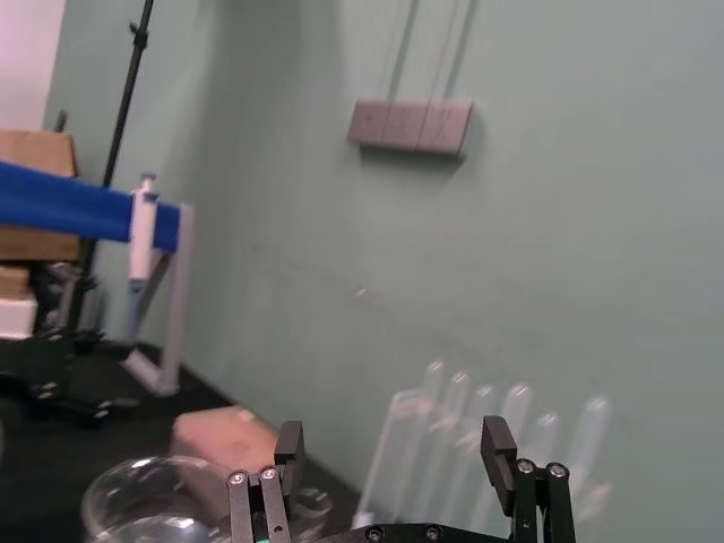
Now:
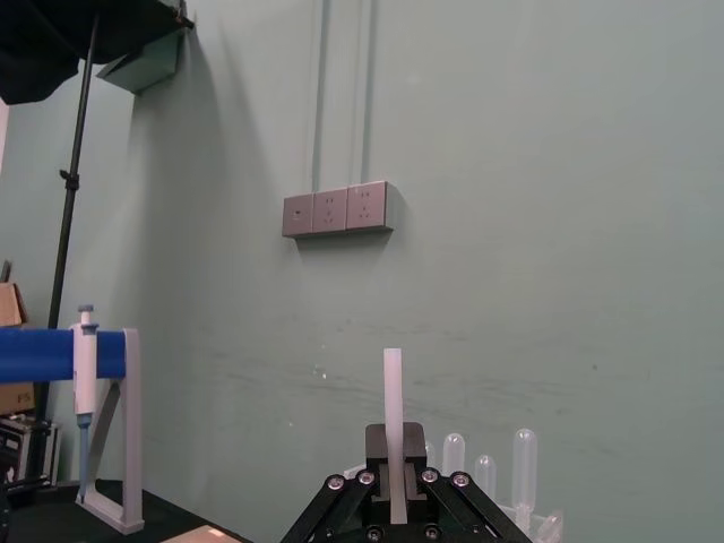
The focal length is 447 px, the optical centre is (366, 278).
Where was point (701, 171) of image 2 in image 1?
out of view
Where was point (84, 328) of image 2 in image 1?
[145, 195]
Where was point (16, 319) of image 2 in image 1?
[69, 171]
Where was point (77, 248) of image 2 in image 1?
[134, 111]
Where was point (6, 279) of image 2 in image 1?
[60, 130]
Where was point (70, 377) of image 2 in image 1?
[126, 240]
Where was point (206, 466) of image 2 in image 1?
[231, 349]
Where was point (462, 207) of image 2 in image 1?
[548, 149]
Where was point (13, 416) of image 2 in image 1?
[57, 264]
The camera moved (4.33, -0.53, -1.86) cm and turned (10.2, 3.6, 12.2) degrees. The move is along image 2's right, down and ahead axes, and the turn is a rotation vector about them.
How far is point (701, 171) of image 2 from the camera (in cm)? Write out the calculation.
Match in image 1: out of view, so can't triangulate
Depth ≈ 58.1 cm
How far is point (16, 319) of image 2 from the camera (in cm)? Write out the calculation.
Match in image 1: (69, 171)
Lens distortion: small
Corrected for the turn = (69, 171) rotated by (-10.2, -3.6, -12.2) degrees = (23, 319)
Parallax in x = 23 - 16 = 7 px, too small to triangulate
Depth ≈ 150.1 cm
